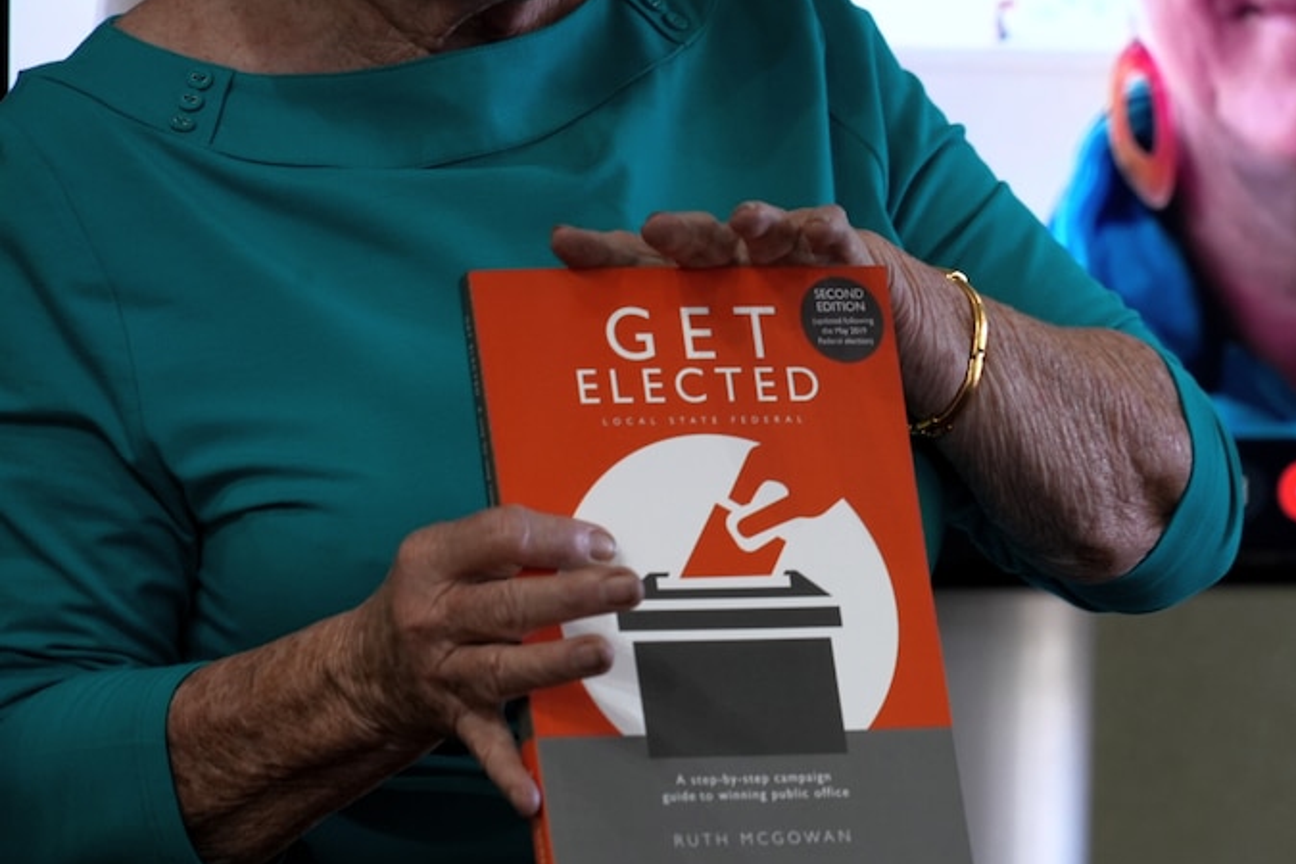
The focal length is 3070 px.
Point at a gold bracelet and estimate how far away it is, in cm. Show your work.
Position in the image: (972, 367)
Endpoints: (939, 436), (982, 296)
Size in pixels = √((982 - 939)² + (436 - 296)²) = 146 px
Real size ≈ 5.7 cm
Depth = focal length · real size / size in pixels = 3070 · 5.7 / 146 = 119.9 cm
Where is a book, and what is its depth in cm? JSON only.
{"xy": [736, 584], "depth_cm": 106.7}
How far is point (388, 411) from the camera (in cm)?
118.4
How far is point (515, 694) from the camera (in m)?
1.037
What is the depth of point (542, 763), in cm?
103.9
